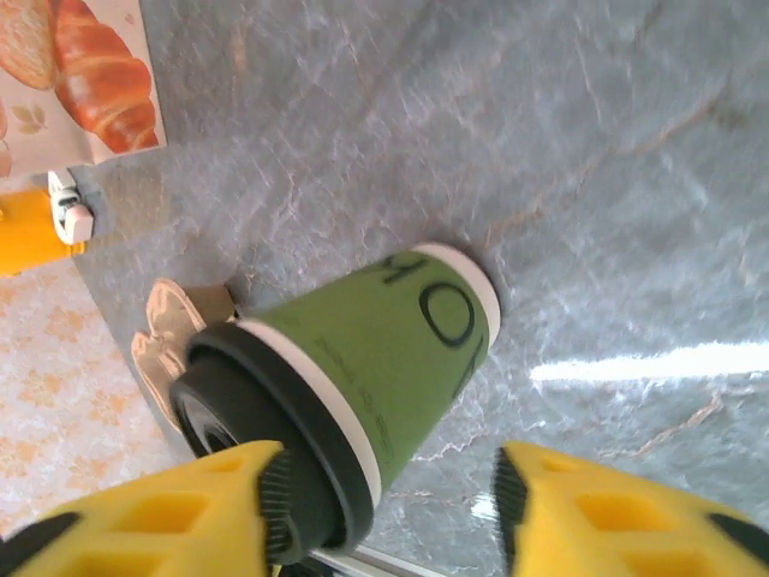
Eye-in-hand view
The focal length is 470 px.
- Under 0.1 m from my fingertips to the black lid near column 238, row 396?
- Yes.
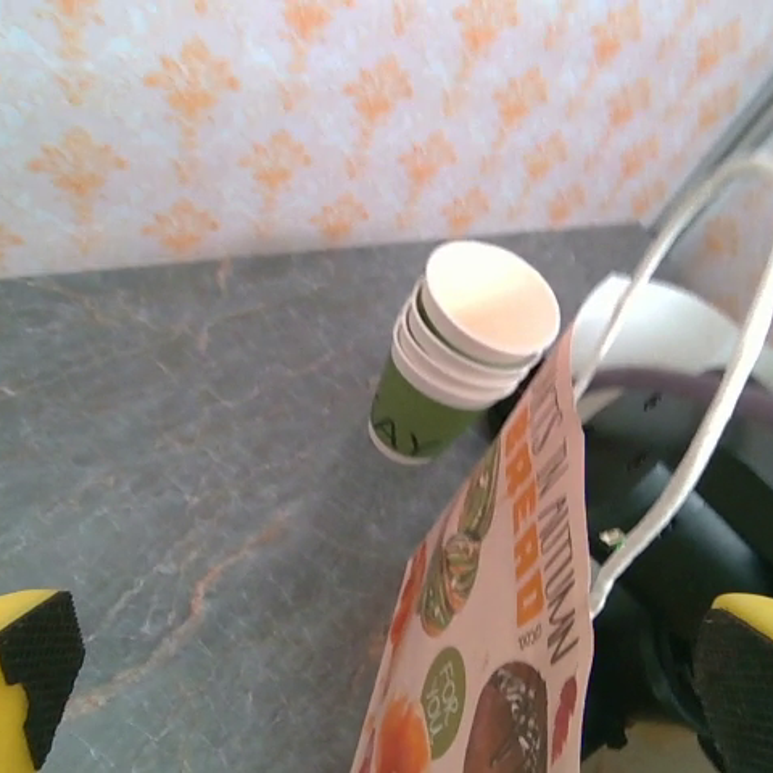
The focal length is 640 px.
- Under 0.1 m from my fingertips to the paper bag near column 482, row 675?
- No.
